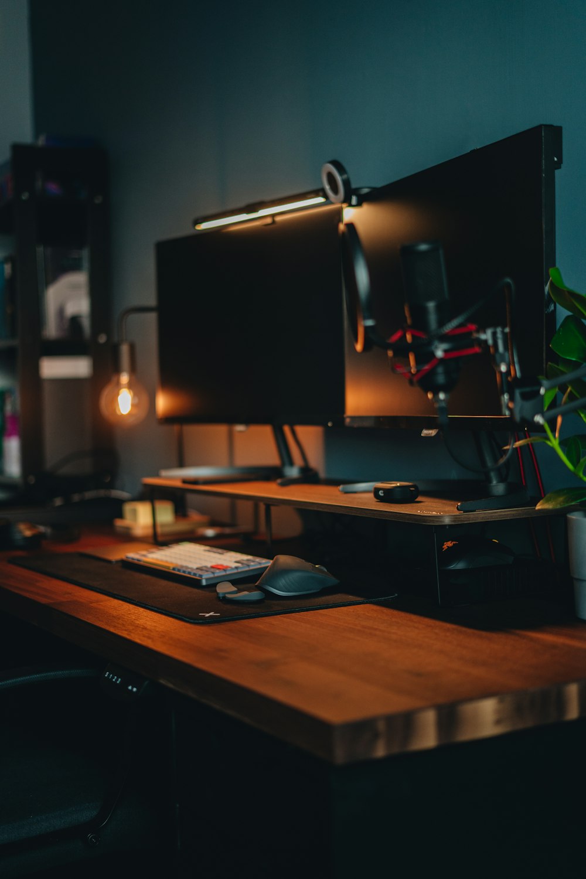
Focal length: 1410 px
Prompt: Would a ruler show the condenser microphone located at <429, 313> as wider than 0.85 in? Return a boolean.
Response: True

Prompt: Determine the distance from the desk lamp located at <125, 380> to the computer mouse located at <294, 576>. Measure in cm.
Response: ~101.6 cm

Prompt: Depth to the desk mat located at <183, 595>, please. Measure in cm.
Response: ~203.1 cm

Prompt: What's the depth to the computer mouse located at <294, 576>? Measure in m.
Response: ~2.000 m

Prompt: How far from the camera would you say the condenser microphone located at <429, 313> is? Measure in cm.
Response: ~170.6 cm

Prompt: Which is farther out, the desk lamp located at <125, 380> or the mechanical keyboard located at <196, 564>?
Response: The desk lamp

